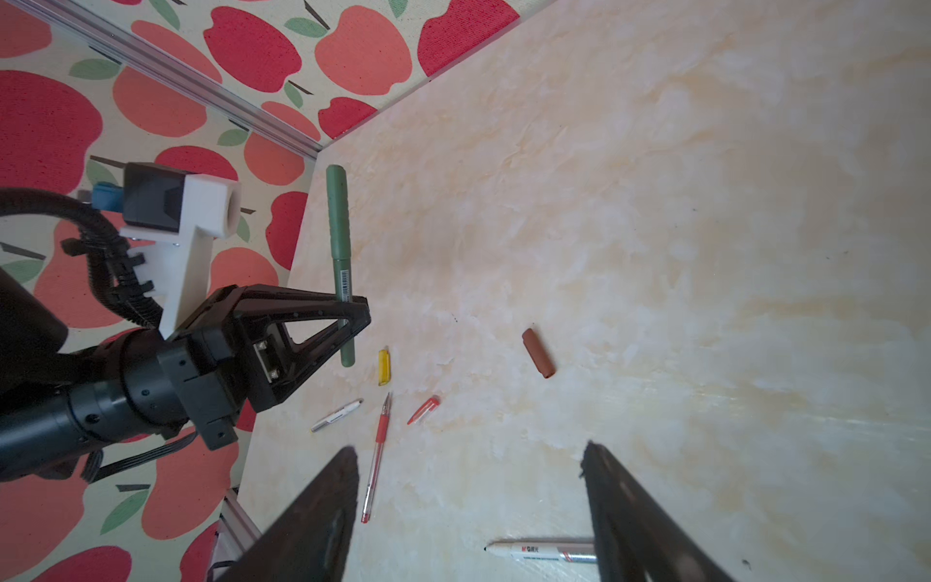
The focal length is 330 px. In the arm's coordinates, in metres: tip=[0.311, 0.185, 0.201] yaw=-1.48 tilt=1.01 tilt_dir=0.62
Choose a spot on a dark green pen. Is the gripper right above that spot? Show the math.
Dark green pen: at (339, 242)
Going straight down, the gripper lands at: (637, 435)
Gap right in the image ~ -0.111 m
Gap up in the image ~ 0.105 m
Image right, in the arm's axes = (cos(yaw), sin(yaw)) = (cos(-1.48), sin(-1.48)) = (0.091, -0.996)
Image up, in the arm's axes = (-sin(yaw), cos(yaw)) = (0.996, 0.091)
Move = gap right * image right + gap up * image up = -0.111 * (0.091, -0.996) + 0.105 * (0.996, 0.091) = (0.094, 0.120) m
New position = tip + move = (0.311, 0.185) + (0.094, 0.120) = (0.405, 0.305) m
Length of the move = sqrt(0.094**2 + 0.120**2) = 0.152 m
Lined up (within 0.02 m)? 0.152 >= 0.02, so no
